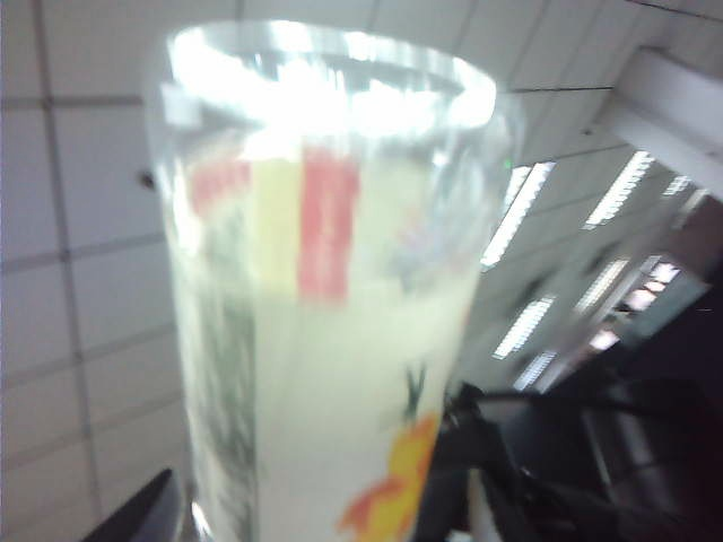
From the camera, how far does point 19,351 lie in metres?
1.55

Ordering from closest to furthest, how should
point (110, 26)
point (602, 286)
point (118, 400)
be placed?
point (110, 26) < point (118, 400) < point (602, 286)

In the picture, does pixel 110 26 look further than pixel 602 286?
No

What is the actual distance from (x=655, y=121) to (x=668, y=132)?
112mm

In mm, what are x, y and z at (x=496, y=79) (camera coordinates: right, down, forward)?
(610, -940, 2508)

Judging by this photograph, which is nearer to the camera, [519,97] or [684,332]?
[684,332]

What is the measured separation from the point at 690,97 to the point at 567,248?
6.304ft

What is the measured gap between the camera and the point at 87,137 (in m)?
1.27

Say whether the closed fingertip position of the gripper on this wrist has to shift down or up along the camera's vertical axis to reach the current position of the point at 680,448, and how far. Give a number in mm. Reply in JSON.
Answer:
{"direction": "down", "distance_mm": 43}

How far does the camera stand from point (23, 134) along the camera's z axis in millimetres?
1181

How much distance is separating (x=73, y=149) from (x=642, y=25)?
3213 millimetres

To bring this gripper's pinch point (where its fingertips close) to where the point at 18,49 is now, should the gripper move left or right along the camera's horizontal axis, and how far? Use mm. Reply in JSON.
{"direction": "left", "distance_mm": 729}

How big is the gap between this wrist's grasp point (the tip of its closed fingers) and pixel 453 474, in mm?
146

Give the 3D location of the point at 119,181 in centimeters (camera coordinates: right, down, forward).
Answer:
(-68.4, -24.8, 140.0)

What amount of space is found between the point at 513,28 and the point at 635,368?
68.42 inches

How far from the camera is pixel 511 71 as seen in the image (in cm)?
256.1

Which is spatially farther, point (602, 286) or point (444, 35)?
point (602, 286)

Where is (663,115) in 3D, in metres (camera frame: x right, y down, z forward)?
(1.928, -1.033, 3.397)

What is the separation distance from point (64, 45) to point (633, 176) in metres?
4.79

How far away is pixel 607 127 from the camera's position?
3719mm

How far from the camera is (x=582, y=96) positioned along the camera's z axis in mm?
3249

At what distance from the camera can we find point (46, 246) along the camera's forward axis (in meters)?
1.40

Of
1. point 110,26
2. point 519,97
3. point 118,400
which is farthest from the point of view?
point 519,97

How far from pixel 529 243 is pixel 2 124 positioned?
384.5 centimetres

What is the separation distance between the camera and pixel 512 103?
2.78m

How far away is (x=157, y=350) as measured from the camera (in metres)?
1.93

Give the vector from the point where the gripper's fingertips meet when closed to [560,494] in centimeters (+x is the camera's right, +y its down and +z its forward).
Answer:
(8.5, 5.1, 11.2)
